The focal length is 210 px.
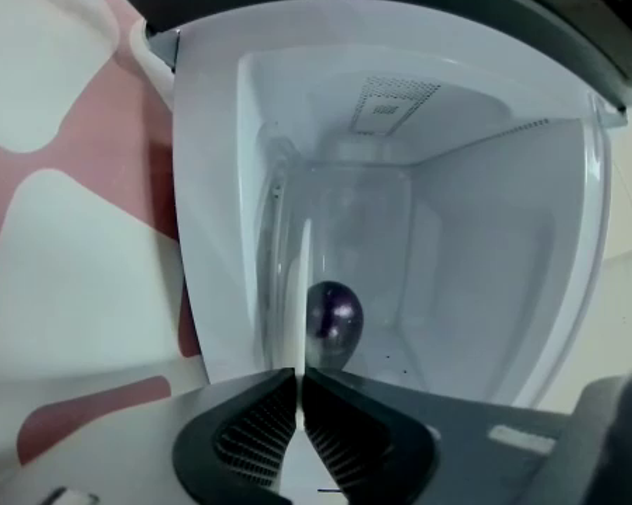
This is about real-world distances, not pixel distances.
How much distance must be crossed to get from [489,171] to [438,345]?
0.644 feet

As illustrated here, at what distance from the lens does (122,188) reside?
0.065 meters

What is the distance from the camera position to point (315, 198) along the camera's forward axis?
0.322 meters

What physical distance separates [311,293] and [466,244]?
17.3 centimetres

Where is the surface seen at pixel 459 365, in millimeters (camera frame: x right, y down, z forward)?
(148, 112, 177)

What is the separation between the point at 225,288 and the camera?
0.085 metres

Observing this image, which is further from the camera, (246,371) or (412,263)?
(412,263)

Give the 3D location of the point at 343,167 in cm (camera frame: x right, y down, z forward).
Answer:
(4.2, -12.7, 30.7)

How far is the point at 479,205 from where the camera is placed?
0.169 metres

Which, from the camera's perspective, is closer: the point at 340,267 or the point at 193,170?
the point at 193,170

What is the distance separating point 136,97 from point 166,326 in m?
0.111

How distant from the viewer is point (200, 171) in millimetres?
74

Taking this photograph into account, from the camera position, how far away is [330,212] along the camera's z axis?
1.073 feet

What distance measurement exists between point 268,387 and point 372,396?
0.138 feet

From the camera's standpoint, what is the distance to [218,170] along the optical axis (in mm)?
74

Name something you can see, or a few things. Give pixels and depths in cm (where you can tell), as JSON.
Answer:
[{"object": "clear glass plate", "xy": [304, 282]}, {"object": "dark purple rounded food", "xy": [332, 319], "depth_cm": 11.8}]

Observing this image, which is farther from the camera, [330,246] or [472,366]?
[330,246]

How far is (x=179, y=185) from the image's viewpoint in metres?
0.075
